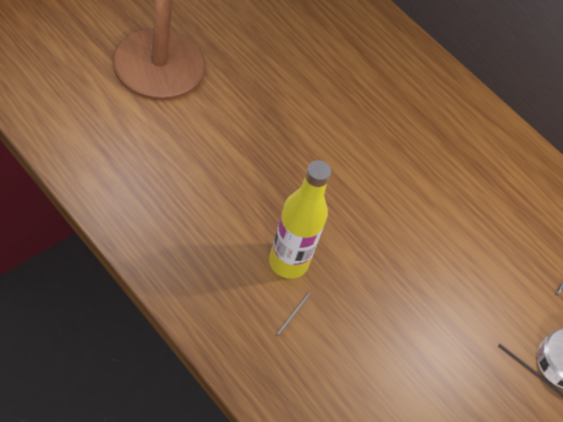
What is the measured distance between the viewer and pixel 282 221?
1240 millimetres

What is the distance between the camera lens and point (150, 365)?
7.100ft

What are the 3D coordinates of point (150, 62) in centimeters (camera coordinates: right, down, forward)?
(-21.4, -24.3, 149.3)

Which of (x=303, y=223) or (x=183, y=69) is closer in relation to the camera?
(x=303, y=223)

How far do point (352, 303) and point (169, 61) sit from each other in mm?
511

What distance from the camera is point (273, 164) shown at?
1.44 meters

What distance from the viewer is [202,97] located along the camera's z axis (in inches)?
58.63

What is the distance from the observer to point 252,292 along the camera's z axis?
130.6 cm

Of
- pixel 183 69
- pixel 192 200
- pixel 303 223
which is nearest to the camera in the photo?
pixel 303 223

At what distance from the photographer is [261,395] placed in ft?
4.01

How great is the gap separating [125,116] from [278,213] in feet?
0.96

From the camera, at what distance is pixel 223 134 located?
145.4cm

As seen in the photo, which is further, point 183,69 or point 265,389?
point 183,69

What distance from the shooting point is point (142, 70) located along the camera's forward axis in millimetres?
1481

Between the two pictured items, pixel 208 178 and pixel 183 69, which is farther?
pixel 183 69

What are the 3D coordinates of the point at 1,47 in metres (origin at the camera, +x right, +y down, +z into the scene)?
(-0.455, -0.267, 1.479)

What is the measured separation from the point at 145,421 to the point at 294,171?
2.991 feet

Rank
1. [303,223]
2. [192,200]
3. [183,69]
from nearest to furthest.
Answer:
[303,223] → [192,200] → [183,69]

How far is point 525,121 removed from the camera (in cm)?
157.4

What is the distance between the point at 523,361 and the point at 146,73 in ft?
2.42

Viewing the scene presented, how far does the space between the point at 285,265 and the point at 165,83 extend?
0.38m

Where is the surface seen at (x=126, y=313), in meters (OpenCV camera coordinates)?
(-0.380, 0.251, 2.227)

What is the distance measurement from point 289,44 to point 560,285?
0.61 meters
